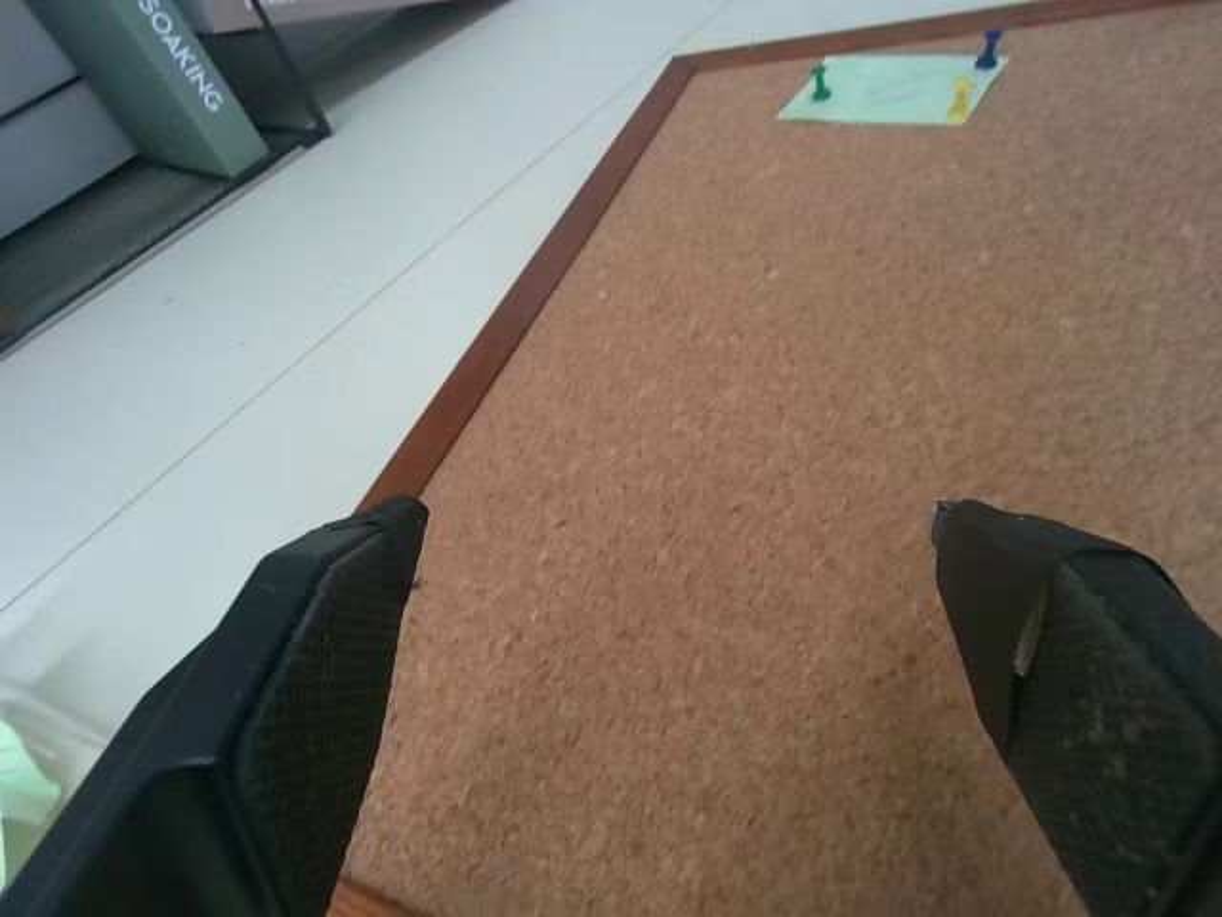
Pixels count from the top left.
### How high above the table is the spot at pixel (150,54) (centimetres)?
7.6 cm

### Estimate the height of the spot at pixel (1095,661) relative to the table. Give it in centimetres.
7.8 cm

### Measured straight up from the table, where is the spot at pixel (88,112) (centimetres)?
4.4 cm

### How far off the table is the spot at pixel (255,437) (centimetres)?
0.0 cm

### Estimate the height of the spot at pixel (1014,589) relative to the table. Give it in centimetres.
7.3 cm

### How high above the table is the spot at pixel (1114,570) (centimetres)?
8.0 cm

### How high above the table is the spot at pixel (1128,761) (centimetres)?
7.5 cm

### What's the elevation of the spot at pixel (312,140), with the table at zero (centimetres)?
0.0 cm

